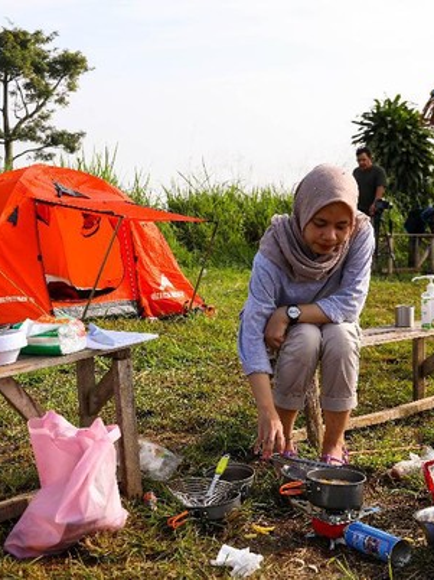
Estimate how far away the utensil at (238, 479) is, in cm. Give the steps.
Edges: (225, 469), (252, 485)
True span ≈ 11.3 cm
Span in the image = √((252 − 225)² + (485 − 469)²) = 31 px
Focal length ≈ 850 px
Depth = focal length × true span ÷ span in the image = 850 × 11.3 ÷ 31 = 309.8 cm
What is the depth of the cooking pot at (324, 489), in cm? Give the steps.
Edges: (284, 490), (364, 490)
True span ≈ 25.7 cm
Span in the image = 364 − 284 = 80 px
Depth = focal length × true span ÷ span in the image = 850 × 25.7 ÷ 80 = 273.1 cm
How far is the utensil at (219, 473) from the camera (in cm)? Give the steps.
Edges: (227, 454), (206, 496)
True span ≈ 16.5 cm
Span in the image = √((227 − 206)² + (496 − 454)²) = 47 px
Depth = focal length × true span ÷ span in the image = 850 × 16.5 ÷ 47 = 298.4 cm
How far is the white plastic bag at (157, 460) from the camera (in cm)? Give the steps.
Edges: (139, 460), (182, 460)
True span ≈ 17.3 cm
Span in the image = 182 − 139 = 43 px
Depth = focal length × true span ÷ span in the image = 850 × 17.3 ÷ 43 = 342.0 cm
